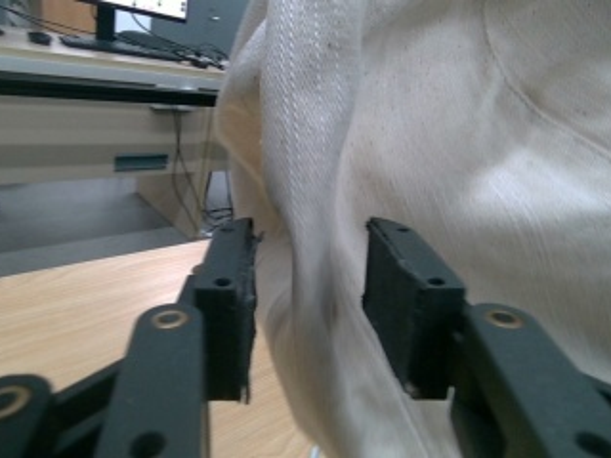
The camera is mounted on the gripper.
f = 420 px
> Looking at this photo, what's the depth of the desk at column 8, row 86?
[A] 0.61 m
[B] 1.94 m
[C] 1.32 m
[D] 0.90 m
D
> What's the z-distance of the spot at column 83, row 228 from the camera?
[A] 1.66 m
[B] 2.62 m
A
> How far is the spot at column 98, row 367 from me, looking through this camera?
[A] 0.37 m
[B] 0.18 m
A
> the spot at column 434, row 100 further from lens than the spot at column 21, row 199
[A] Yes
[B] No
B
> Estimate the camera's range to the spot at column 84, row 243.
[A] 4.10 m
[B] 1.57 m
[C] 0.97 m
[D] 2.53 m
B
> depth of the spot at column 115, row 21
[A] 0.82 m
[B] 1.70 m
B
